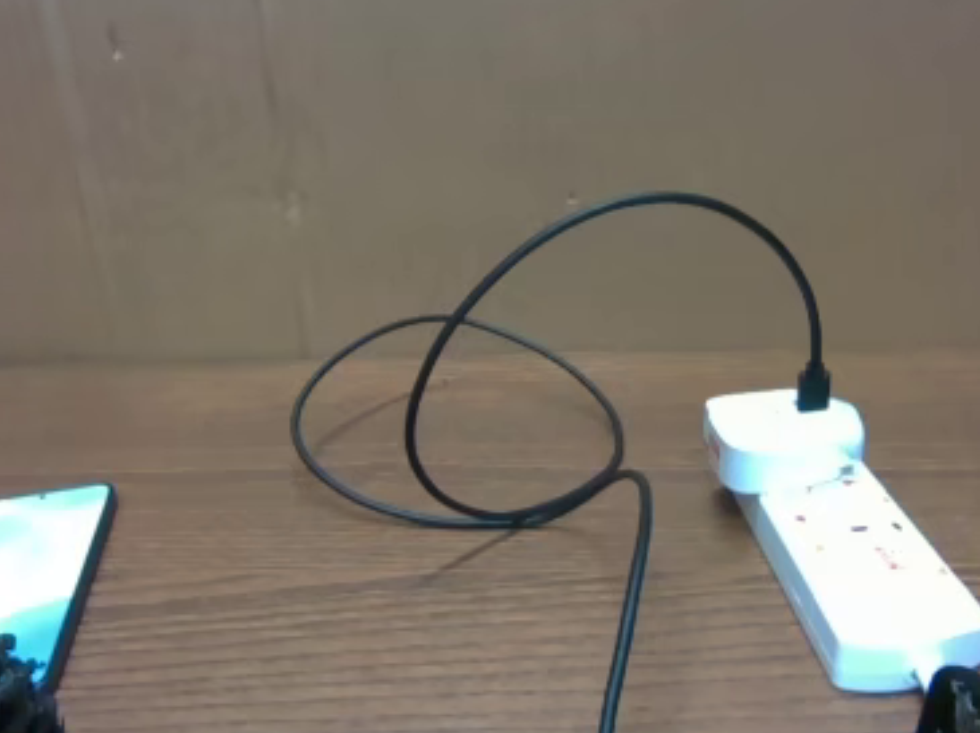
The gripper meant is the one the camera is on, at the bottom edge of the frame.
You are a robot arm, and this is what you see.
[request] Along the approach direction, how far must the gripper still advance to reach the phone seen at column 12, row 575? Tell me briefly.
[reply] 26.2 cm more.
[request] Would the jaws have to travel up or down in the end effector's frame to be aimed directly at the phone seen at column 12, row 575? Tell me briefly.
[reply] Move down.
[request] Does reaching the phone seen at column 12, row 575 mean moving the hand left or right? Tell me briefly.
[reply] Left, no doubt.
